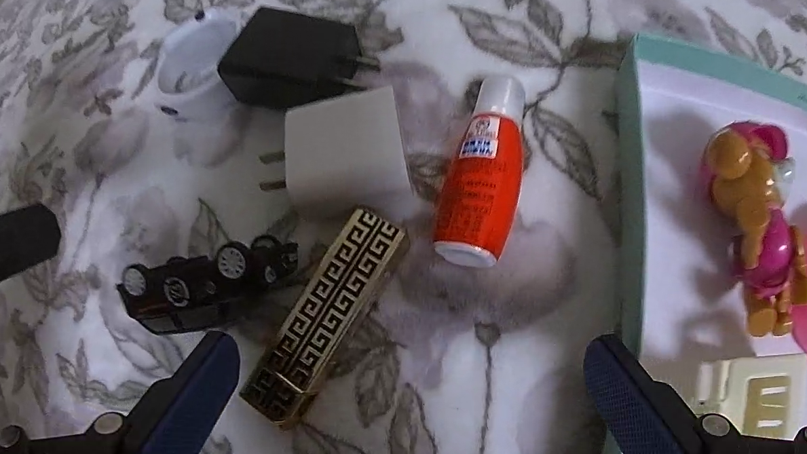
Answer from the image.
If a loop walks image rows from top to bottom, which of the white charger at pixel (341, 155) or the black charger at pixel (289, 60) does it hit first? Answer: The black charger
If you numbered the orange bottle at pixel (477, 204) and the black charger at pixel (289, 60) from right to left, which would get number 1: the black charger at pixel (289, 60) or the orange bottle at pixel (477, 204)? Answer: The orange bottle
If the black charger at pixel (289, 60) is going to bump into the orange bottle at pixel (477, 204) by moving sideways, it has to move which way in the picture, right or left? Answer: Right
